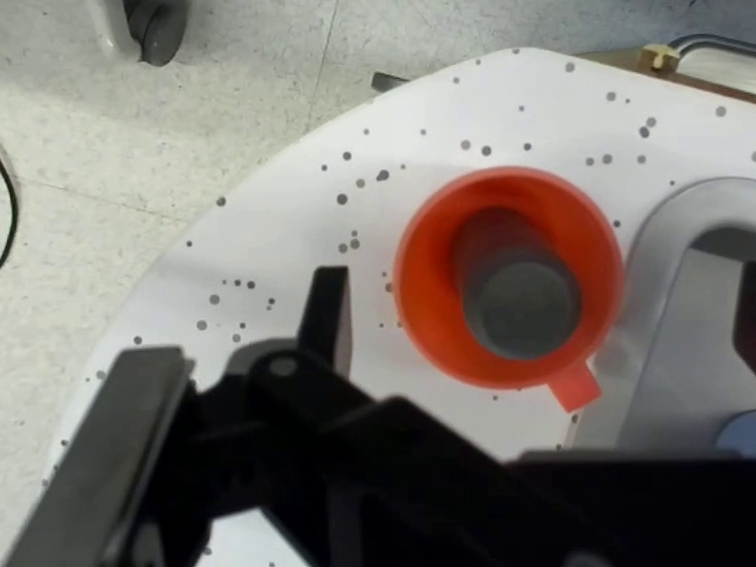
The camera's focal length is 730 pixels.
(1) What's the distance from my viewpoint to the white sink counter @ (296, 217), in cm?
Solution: 22.1 cm
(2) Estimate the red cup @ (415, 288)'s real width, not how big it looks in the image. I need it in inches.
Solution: 2.2 in
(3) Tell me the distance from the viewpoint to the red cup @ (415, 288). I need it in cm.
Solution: 18.0 cm
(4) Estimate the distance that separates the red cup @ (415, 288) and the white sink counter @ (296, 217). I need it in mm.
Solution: 57 mm
